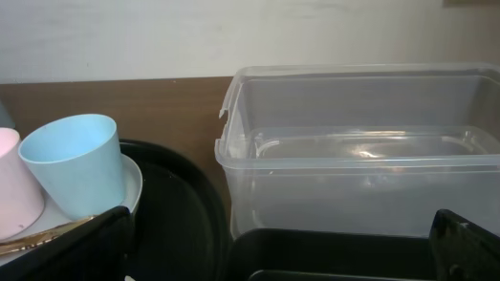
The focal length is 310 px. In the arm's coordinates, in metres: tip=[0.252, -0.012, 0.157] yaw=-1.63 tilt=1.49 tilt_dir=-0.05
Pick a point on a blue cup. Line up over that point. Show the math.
Blue cup: at (82, 192)
Where the gripper would land: below the image
Offset right in the image ≈ -0.175 m
Offset up in the image ≈ 0.131 m
Image right, in the arm's axes = (cos(yaw), sin(yaw)) = (cos(-1.63), sin(-1.63)) = (-0.059, -0.998)
Image up, in the arm's axes = (-sin(yaw), cos(yaw)) = (0.998, -0.059)
Move = offset right × image right + offset up × image up = -0.175 × (-0.059, -0.998) + 0.131 × (0.998, -0.059) = (0.141, 0.167) m
Goal = tip + move = (0.252, -0.012) + (0.141, 0.167) = (0.393, 0.155) m
Length of the move = √(0.141² + 0.167²) = 0.219 m
Lined up to begin with (within 0.02 m)? 0.219 ≥ 0.02, so no
